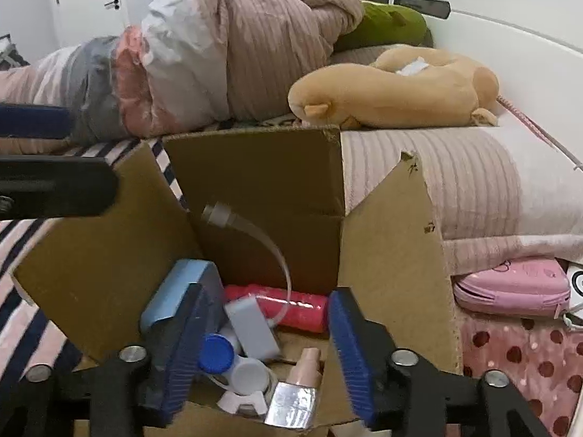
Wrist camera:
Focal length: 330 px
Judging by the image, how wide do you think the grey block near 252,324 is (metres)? I'd estimate 0.028m.
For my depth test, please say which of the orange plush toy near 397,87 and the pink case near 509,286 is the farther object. The orange plush toy, I'd say.
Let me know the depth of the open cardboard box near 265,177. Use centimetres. Around 23.3cm.
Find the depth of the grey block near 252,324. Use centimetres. 25.0cm, roughly.
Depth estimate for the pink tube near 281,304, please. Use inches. I'd say 10.8in.
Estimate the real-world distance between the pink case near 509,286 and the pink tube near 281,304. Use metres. About 0.220m, straight-line.
